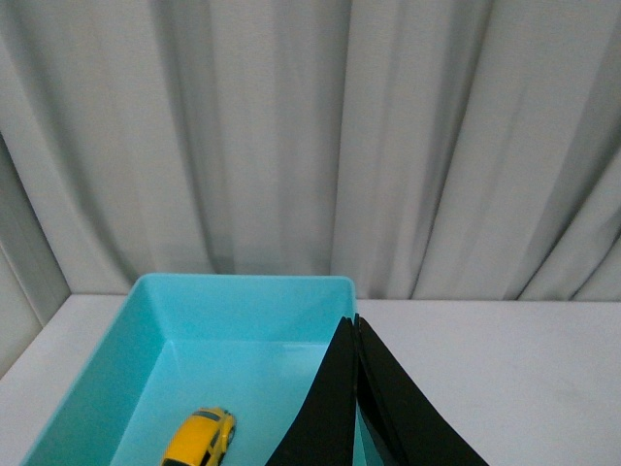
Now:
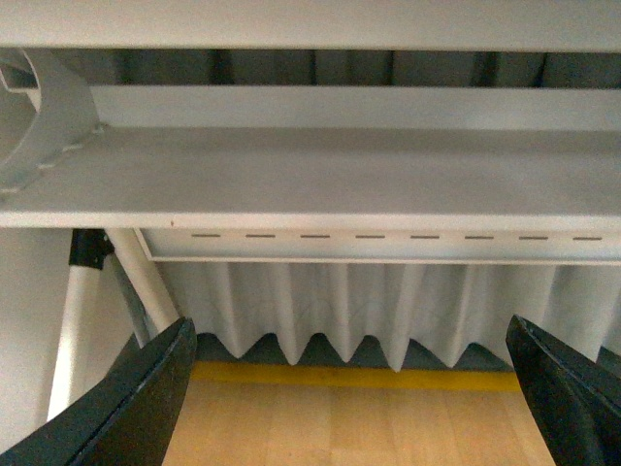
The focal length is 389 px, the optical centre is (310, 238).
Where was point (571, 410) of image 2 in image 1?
on the gripper
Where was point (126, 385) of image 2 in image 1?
on the gripper
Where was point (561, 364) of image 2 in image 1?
on the gripper
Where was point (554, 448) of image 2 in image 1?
on the gripper
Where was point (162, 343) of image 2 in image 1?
on the gripper
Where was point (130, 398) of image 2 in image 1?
on the gripper
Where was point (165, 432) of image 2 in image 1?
on the gripper
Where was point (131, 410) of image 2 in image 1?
on the gripper
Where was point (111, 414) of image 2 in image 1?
on the gripper
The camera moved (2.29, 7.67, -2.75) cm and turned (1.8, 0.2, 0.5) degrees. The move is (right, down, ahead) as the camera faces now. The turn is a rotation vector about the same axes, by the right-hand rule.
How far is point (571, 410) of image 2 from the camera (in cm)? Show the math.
In image 1: it moves with the camera, so can't triangulate
Depth by eye: about 7.7 cm
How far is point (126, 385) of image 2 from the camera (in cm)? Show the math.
In image 1: it moves with the camera, so can't triangulate
Depth by eye: about 7.3 cm
